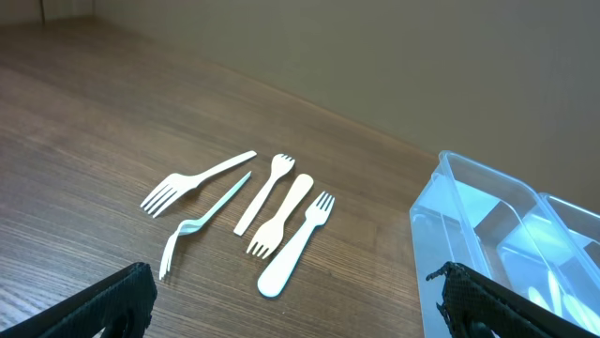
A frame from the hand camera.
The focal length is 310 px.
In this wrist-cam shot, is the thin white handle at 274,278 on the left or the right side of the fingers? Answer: left
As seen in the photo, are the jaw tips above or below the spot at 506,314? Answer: above
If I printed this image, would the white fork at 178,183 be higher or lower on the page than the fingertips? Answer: higher
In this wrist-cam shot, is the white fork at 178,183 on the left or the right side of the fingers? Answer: left
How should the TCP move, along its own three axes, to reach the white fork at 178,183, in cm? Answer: left 12.6 cm / down 7.9 cm / forward 20.5 cm
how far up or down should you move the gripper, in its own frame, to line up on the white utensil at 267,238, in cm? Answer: down 12.6 cm
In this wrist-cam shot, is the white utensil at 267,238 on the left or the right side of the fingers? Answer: left
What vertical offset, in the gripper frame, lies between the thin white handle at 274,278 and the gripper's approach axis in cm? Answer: down 13.8 cm
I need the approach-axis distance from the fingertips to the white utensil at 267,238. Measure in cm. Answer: approx. 17.7 cm
